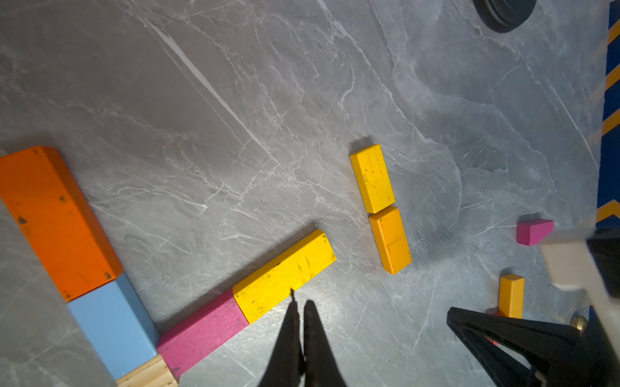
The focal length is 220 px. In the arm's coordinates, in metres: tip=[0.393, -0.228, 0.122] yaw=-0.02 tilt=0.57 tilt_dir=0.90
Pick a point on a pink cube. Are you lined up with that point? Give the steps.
Pink cube: at (533, 231)
Where the gripper would land: (261, 247)
Error right in the image ≈ 0.392 m
Error up in the image ≈ -0.011 m, after correcting for the viewing angle (in raw pixels, the point is above the landing spot)
Image right, in the arm's axes = (cos(yaw), sin(yaw)) = (cos(-0.02), sin(-0.02)) = (1.000, -0.020)
Image up, in the arm's axes = (-sin(yaw), cos(yaw)) = (0.020, 1.000)
Move = error right × image right + error up × image up = 0.392 × (1.000, -0.020) + (-0.011) × (0.020, 1.000) = (0.392, -0.019) m
New position = tip + move = (0.393, -0.228) + (0.392, -0.019) = (0.785, -0.247) m
Length of the move = √(0.392² + (-0.019)²) = 0.392 m
Lined up (within 0.02 m)? 0.392 ≥ 0.02, so no
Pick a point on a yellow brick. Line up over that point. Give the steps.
Yellow brick: at (284, 274)
Where the gripper would land: (261, 247)
Error right in the image ≈ 0.018 m
Error up in the image ≈ -0.021 m
Image right, in the arm's axes = (cos(yaw), sin(yaw)) = (cos(-0.02), sin(-0.02)) = (1.000, -0.020)
Image up, in the arm's axes = (-sin(yaw), cos(yaw)) = (0.020, 1.000)
Move = error right × image right + error up × image up = 0.018 × (1.000, -0.020) + (-0.021) × (0.020, 1.000) = (0.018, -0.021) m
New position = tip + move = (0.393, -0.228) + (0.018, -0.021) = (0.411, -0.249) m
Length of the move = √(0.018² + (-0.021)²) = 0.028 m
Lined up already (within 0.02 m)? 0.028 ≥ 0.02, so no
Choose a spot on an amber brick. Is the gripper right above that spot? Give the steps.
Amber brick: at (391, 239)
Where the gripper would land: (261, 247)
Error right in the image ≈ 0.133 m
Error up in the image ≈ 0.000 m
Image right, in the arm's axes = (cos(yaw), sin(yaw)) = (cos(-0.02), sin(-0.02)) = (1.000, -0.020)
Image up, in the arm's axes = (-sin(yaw), cos(yaw)) = (0.020, 1.000)
Move = error right × image right + error up × image up = 0.133 × (1.000, -0.020) + 0.000 × (0.020, 1.000) = (0.133, -0.003) m
New position = tip + move = (0.393, -0.228) + (0.133, -0.003) = (0.526, -0.231) m
Length of the move = √(0.133² + (-0.003)²) = 0.133 m
Lined up (within 0.02 m)? 0.133 ≥ 0.02, so no
